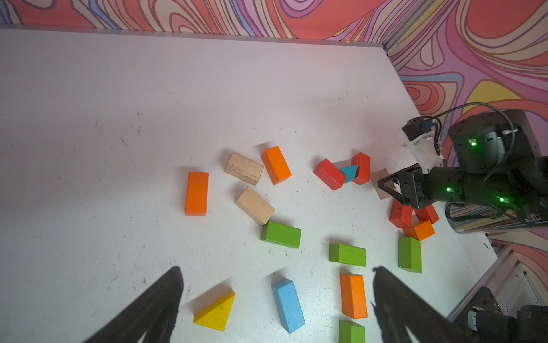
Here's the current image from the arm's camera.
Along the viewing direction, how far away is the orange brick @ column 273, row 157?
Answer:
358 millimeters.
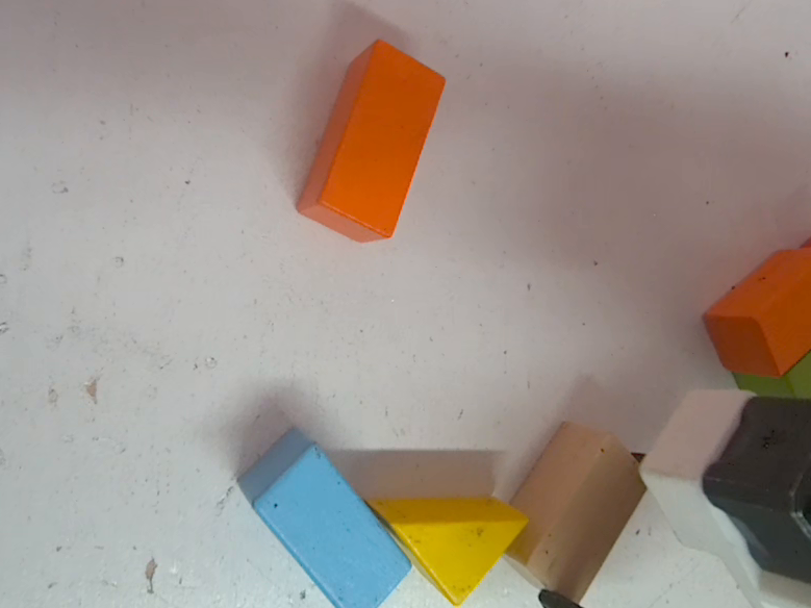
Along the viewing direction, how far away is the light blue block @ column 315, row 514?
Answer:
232 millimeters.
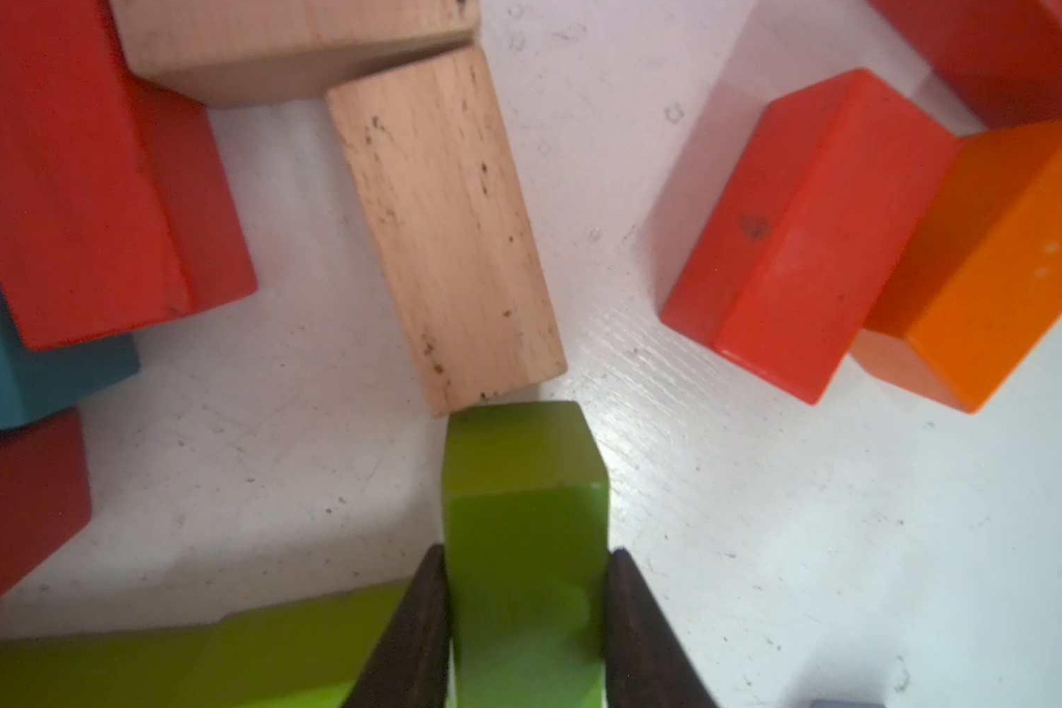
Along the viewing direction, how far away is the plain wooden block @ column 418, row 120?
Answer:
83 millimeters.
